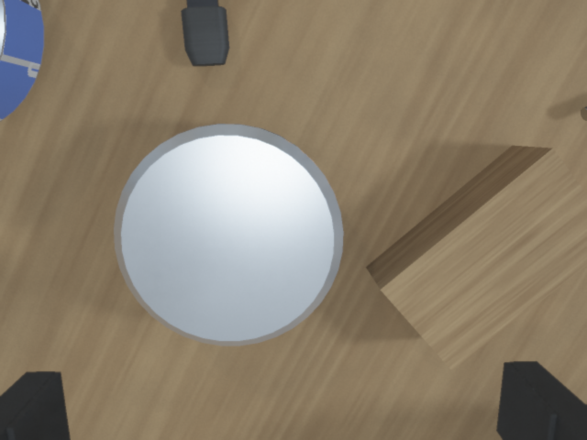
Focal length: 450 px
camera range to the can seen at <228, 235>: 164mm
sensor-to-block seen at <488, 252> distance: 175mm
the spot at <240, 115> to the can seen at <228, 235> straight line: 56mm
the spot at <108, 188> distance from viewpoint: 194mm
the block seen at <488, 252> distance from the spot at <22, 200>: 193mm
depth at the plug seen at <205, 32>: 174mm
